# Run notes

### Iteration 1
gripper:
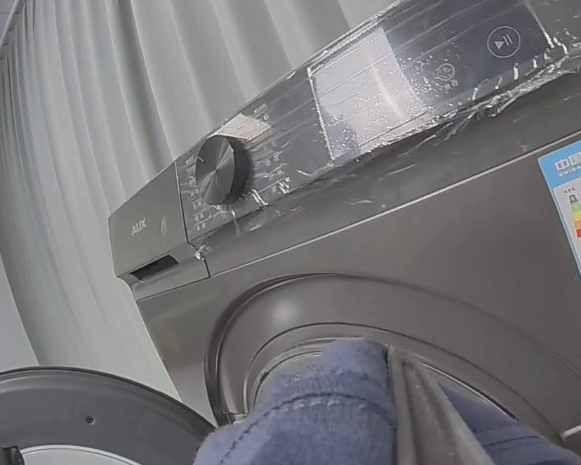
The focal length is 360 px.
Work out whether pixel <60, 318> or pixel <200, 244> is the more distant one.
pixel <60, 318>
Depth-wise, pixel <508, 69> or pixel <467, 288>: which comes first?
pixel <508, 69>
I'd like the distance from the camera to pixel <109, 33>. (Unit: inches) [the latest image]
53.7
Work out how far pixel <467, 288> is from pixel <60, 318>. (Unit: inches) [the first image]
105.8

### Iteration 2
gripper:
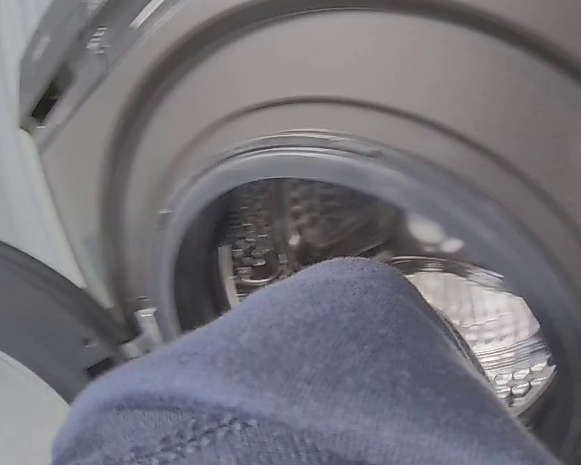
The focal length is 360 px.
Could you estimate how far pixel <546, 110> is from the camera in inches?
4.5

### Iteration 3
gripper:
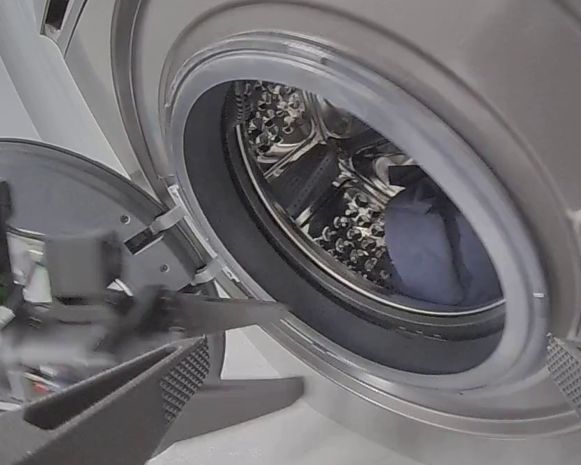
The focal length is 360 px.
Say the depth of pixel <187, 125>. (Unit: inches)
10.8
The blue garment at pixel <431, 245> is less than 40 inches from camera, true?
Yes
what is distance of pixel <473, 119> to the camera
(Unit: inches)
4.8
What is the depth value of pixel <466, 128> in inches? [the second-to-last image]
5.4

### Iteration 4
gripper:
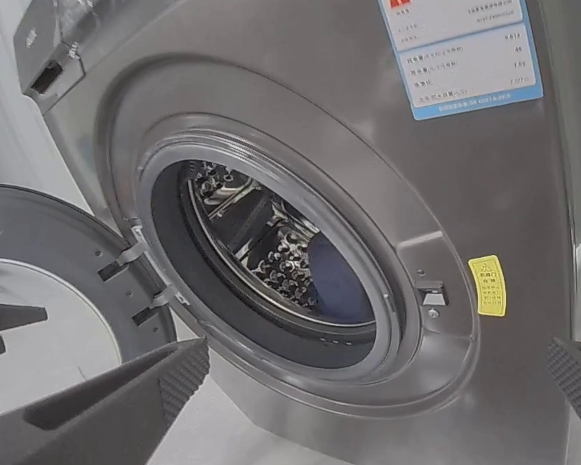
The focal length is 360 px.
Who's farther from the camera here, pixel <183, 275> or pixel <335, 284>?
pixel <335, 284>

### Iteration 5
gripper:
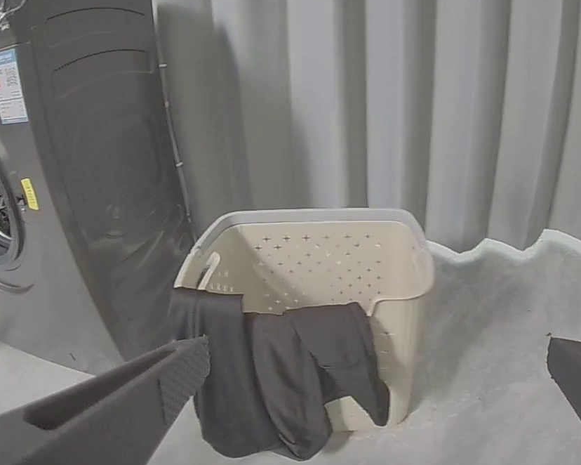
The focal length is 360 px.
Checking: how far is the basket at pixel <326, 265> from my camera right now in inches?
30.0
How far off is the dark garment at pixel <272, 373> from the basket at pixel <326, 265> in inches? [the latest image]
11.3
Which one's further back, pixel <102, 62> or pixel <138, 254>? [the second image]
pixel <138, 254>

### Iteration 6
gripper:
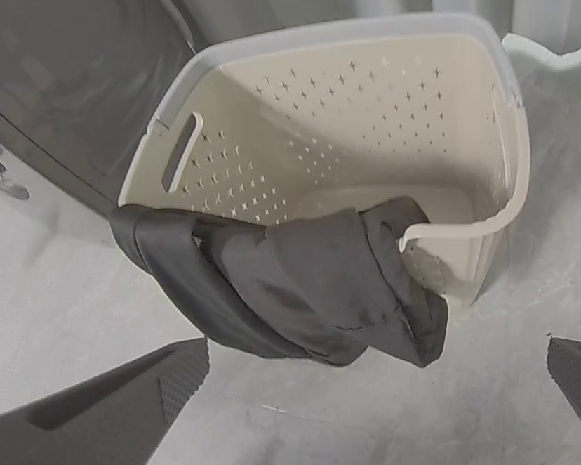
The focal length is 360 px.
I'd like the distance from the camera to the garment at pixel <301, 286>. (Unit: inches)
11.8
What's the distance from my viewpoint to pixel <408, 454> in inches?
18.7
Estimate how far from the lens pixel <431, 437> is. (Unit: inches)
18.6
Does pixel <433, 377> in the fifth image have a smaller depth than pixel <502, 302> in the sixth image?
No
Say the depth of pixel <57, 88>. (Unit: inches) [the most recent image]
18.9
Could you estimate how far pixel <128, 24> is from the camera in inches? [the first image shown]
50.4
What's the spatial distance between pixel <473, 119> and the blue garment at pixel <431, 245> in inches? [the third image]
13.5
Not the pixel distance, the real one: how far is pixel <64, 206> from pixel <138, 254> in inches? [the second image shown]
4.9
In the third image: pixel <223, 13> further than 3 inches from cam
Yes
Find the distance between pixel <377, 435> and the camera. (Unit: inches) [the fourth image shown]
18.6
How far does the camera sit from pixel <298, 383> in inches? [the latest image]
23.0
